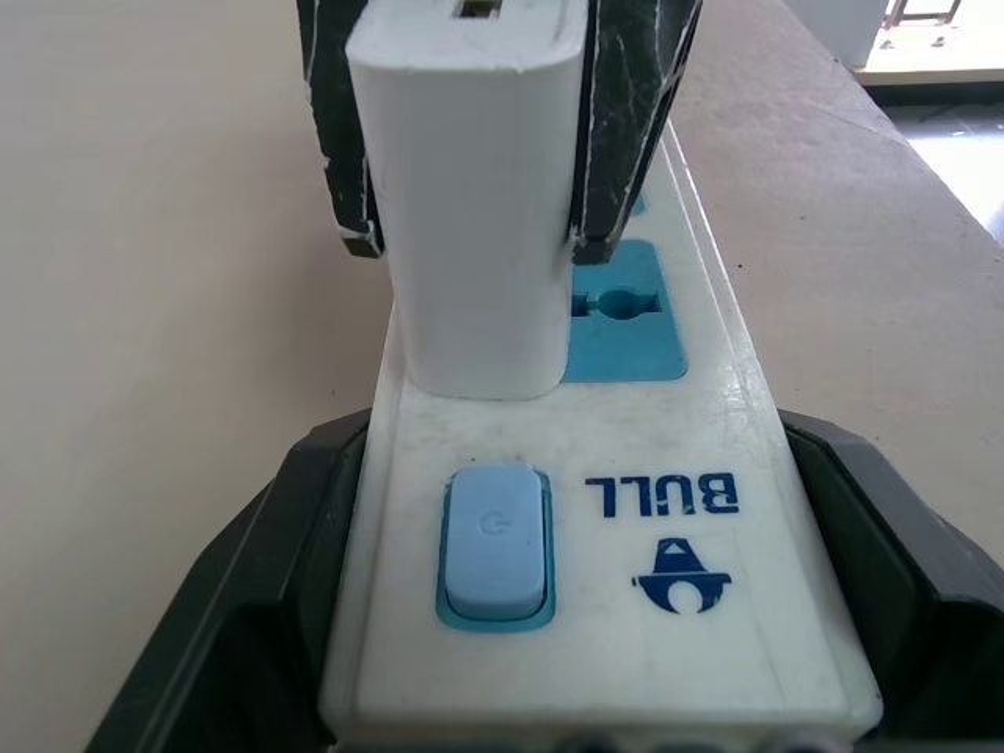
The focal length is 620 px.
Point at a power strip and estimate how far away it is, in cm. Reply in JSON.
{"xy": [628, 516], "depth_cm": 7.8}
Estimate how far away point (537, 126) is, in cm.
6.1
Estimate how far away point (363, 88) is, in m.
0.060
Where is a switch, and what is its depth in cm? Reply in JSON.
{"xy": [496, 540], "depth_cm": 7.3}
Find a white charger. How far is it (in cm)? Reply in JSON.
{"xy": [469, 236], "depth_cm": 6.8}
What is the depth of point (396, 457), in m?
0.086
